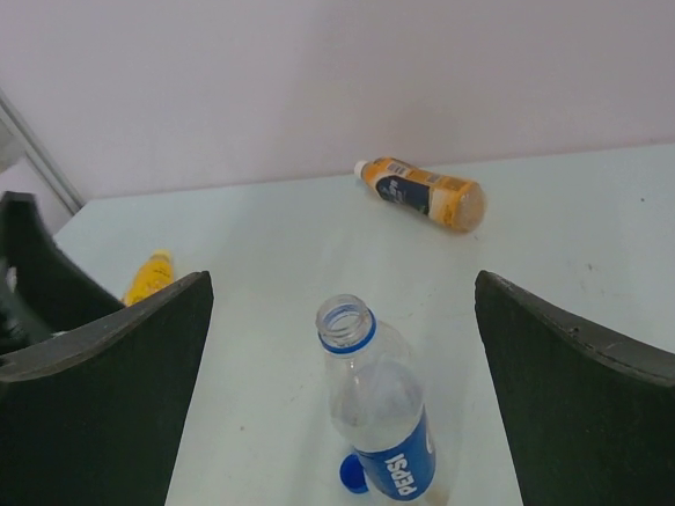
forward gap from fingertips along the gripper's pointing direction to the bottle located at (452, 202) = 0.298 meters
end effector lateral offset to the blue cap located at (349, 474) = Right by 0.004 meters
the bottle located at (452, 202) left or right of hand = Right
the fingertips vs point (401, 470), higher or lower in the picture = Higher
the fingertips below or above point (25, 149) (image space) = Below
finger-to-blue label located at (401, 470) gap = 0.184 meters
